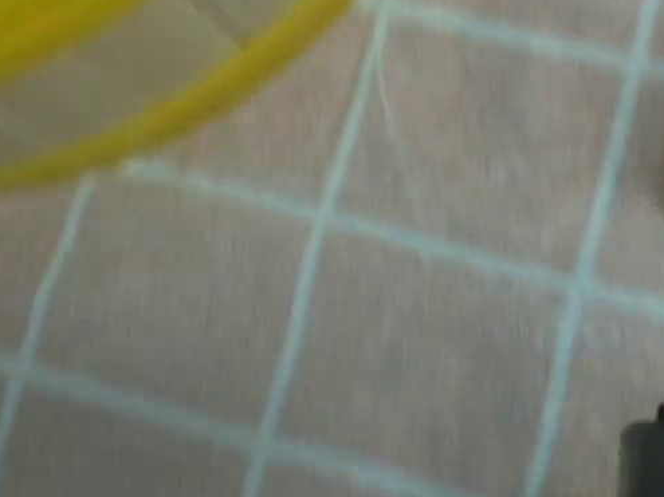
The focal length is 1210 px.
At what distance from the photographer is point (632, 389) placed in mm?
207

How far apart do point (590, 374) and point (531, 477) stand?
0.02 metres

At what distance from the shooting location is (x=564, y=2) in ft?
0.72

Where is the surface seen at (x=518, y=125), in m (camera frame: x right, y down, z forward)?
(0.034, -0.023, 0.220)

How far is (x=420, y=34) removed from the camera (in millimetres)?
227

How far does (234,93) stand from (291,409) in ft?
0.20

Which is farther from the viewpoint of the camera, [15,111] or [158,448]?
[158,448]

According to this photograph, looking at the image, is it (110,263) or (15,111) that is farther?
(110,263)

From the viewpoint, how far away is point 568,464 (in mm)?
208

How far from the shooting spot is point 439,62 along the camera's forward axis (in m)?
0.23

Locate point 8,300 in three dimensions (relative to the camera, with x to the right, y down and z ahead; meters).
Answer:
(-0.062, 0.010, 0.241)

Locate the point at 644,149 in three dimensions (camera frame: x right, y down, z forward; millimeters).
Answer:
(56, -18, 213)

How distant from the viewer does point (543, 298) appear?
21.4 centimetres

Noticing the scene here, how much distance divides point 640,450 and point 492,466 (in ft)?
0.34

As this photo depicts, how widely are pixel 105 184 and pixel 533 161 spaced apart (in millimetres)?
83

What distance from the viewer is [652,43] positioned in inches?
8.49

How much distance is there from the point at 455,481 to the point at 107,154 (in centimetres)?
8.8

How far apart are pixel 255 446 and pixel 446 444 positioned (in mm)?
35

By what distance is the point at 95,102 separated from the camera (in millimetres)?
205

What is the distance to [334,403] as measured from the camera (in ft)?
0.72
